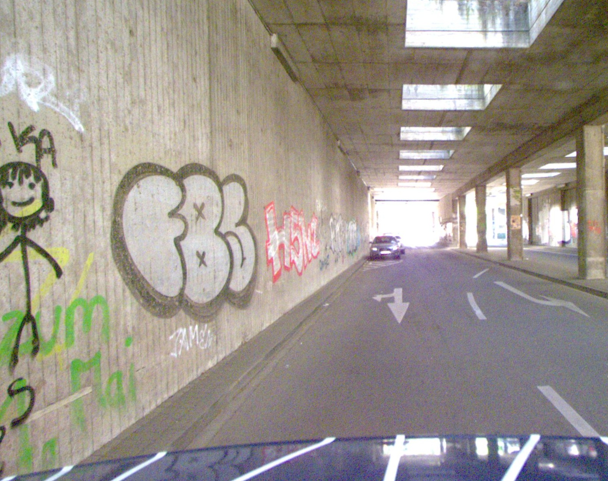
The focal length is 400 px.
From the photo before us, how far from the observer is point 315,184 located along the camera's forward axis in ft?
35.2

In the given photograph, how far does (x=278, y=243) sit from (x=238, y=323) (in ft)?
6.94

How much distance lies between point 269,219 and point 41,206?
167 inches

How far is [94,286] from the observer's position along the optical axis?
325 cm

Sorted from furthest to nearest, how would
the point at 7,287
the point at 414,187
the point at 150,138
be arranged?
the point at 414,187
the point at 150,138
the point at 7,287

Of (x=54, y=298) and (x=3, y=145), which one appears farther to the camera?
(x=54, y=298)

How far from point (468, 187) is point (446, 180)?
2.52 metres

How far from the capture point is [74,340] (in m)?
3.06

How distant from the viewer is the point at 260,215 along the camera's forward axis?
6608 millimetres

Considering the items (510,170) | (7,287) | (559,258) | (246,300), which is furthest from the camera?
(559,258)

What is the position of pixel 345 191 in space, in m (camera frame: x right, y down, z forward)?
(1.84, -1.99, 16.48)

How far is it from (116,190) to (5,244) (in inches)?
37.0

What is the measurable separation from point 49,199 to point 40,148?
1.01 feet

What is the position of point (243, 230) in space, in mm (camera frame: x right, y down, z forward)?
(-747, -144, 5921)

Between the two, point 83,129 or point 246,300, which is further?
point 246,300

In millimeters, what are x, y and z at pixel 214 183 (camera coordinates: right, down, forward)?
(-963, -667, 5051)

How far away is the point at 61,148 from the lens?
3.01 metres

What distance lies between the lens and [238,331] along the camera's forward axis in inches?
222

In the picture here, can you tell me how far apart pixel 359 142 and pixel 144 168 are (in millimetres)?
11639

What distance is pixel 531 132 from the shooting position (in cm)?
1176

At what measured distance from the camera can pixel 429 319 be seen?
285 inches

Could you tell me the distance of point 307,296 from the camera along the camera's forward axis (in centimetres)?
949
